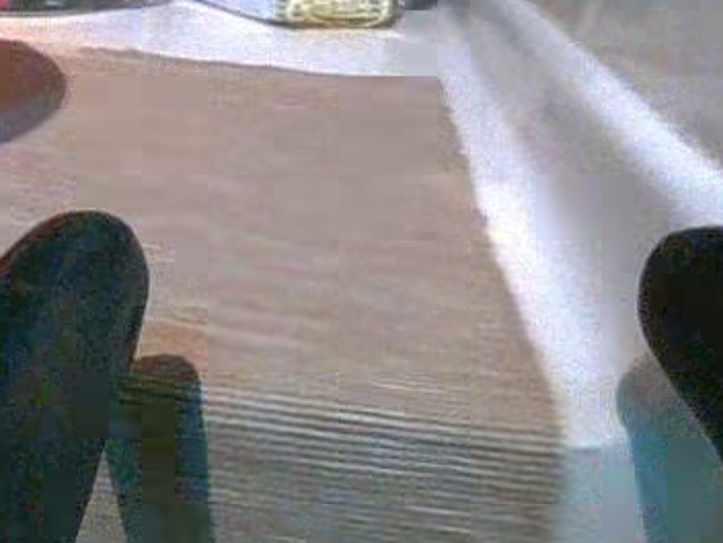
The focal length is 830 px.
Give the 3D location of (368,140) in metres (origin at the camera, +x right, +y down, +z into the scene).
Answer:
(0.002, -0.039, 0.246)

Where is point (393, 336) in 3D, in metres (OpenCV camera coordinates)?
(0.005, 0.011, 0.142)

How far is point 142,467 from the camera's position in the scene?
124mm

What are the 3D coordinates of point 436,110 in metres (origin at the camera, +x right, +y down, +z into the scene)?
(0.026, -0.056, 0.284)

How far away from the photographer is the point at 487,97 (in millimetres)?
287

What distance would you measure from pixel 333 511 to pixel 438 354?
3.0 cm

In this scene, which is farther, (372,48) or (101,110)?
(372,48)

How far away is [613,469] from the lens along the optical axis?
0.397 feet

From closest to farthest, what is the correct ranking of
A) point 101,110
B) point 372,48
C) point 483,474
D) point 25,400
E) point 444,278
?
point 25,400
point 483,474
point 444,278
point 101,110
point 372,48

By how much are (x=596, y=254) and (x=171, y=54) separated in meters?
0.25

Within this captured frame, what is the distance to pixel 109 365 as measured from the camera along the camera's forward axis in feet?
0.29

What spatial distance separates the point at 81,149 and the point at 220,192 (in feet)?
0.15

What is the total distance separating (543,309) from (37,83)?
0.646ft

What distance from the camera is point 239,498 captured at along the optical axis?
0.408 feet

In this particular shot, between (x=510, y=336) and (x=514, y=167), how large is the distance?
0.266 feet

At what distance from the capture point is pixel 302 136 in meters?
0.24

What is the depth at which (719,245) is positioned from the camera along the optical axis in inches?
3.59

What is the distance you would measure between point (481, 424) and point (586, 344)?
2.7 cm

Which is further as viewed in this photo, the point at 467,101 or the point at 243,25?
the point at 243,25

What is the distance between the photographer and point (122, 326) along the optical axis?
92 millimetres

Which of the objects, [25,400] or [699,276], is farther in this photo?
[699,276]

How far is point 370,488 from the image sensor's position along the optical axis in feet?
0.40

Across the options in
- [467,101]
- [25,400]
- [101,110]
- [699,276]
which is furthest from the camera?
[467,101]
